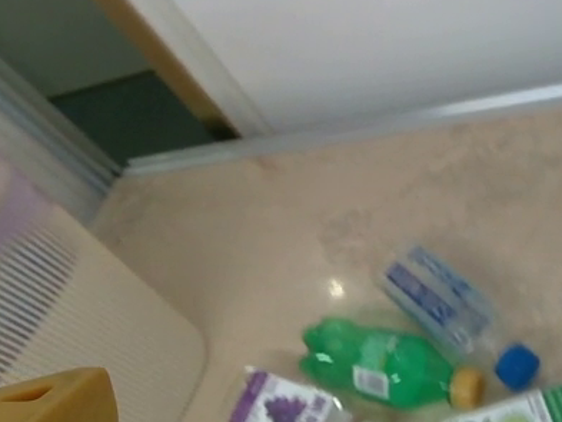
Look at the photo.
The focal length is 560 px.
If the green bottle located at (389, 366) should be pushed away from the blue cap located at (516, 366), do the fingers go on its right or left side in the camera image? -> right
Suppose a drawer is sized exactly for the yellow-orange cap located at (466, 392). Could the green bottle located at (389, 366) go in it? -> no
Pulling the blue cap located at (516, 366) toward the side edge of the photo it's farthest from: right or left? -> left
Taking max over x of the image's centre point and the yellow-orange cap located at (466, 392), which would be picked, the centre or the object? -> the object
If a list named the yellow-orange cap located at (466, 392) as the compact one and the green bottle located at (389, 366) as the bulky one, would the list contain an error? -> no
